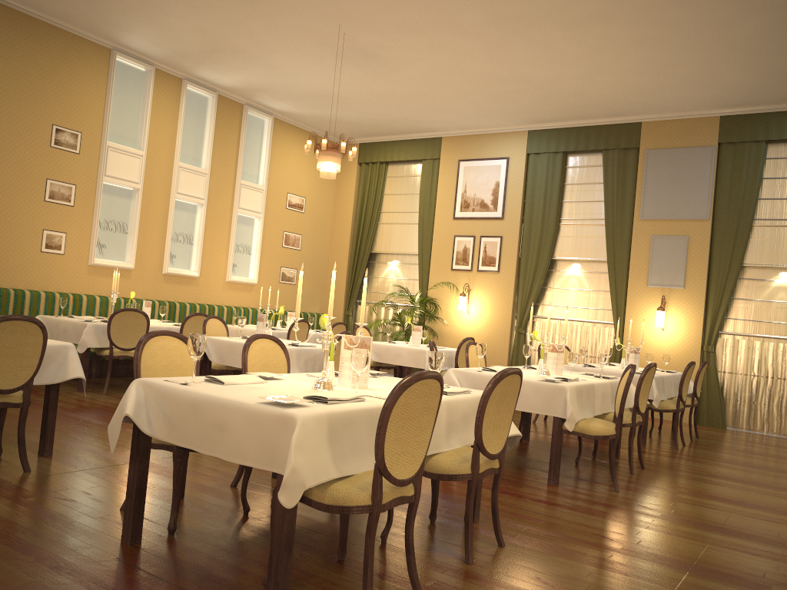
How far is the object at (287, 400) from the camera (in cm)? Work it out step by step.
Endpoints: (260, 397), (307, 401)
True size ≈ 19.4 cm
Size in the image = √((307 − 260)² + (401 − 397)²) = 47 px
Focal length ≈ 680 px
Depth = focal length × true size / size in the image = 680 × 19.4 / 47 = 280.7 cm
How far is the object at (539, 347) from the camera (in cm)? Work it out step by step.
Endpoints: (533, 331), (539, 374)
True size ≈ 39.5 cm
Size in the image = √((539 − 533)² + (374 − 331)²) = 43 px
Depth = focal length × true size / size in the image = 680 × 39.5 / 43 = 624.7 cm
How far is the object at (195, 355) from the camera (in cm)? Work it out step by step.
Endpoints: (194, 333), (194, 381)
True size ≈ 22.8 cm
Size in the image = 381 − 333 = 48 px
Depth = focal length × true size / size in the image = 680 × 22.8 / 48 = 323.0 cm
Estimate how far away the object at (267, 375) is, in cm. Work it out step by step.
Endpoints: (255, 375), (284, 376)
True size ≈ 15.4 cm
Size in the image = √((284 − 255)² + (376 − 375)²) = 29 px
Depth = focal length × true size / size in the image = 680 × 15.4 / 29 = 361.1 cm
